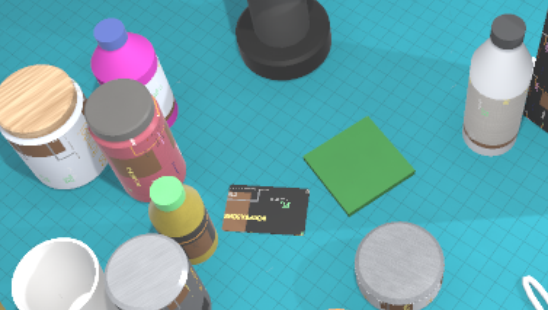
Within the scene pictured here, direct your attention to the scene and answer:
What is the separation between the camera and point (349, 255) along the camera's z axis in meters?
0.811

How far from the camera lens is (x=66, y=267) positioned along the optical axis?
783 mm

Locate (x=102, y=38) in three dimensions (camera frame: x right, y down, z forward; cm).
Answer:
(-16.4, -11.2, 80.1)

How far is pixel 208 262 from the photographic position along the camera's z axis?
2.718 ft

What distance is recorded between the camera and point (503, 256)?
2.585 feet

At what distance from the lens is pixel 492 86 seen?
0.742 metres

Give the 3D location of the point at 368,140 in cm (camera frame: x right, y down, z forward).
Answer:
(10.1, -1.5, 86.6)

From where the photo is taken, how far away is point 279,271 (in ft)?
2.667

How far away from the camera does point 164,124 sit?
80.3 cm

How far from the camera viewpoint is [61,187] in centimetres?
88.4
